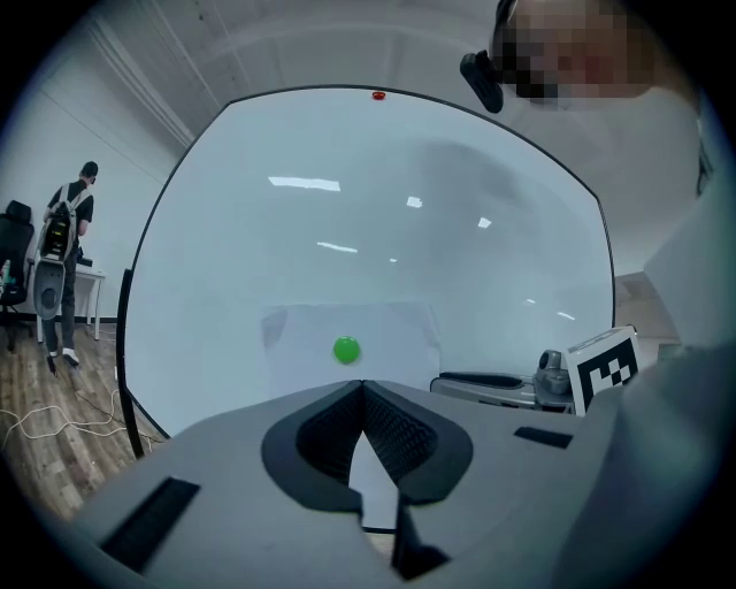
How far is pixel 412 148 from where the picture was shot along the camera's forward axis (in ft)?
0.729

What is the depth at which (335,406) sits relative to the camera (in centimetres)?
7.1

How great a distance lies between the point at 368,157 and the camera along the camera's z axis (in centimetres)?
22.0

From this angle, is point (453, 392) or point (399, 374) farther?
point (399, 374)

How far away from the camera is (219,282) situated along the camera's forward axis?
0.201 m

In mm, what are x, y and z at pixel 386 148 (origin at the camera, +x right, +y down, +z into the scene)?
(30, -227, 222)

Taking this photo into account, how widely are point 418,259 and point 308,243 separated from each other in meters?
0.137

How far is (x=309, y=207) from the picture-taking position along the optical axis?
0.692 feet

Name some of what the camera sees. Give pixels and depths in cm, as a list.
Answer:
- sheet [385, 328]: 19.6 cm
- green magnet [346, 350]: 19.2 cm

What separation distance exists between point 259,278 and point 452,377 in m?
0.254

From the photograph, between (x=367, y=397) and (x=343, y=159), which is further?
(x=343, y=159)

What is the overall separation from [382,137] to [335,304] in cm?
27.5

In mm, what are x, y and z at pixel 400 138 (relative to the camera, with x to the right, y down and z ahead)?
(54, -256, 224)

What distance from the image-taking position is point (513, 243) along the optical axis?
0.208 metres

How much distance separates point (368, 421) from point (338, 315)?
0.125 meters

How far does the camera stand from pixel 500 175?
0.220 metres

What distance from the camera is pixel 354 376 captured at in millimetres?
190
